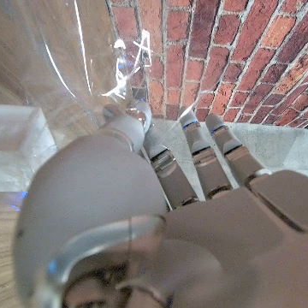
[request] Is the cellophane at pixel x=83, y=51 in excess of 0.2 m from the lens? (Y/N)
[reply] Y.
